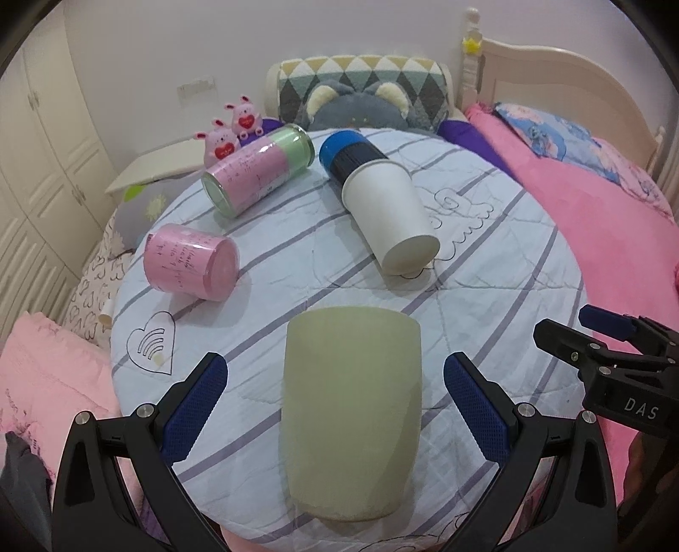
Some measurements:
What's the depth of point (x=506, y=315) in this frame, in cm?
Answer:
18.4
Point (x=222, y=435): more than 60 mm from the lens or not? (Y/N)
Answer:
Y.
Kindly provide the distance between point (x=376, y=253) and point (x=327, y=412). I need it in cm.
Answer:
13.7
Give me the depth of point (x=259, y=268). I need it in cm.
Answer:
23.7
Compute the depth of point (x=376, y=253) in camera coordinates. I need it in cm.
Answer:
20.8
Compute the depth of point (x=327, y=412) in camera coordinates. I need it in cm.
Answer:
10.0
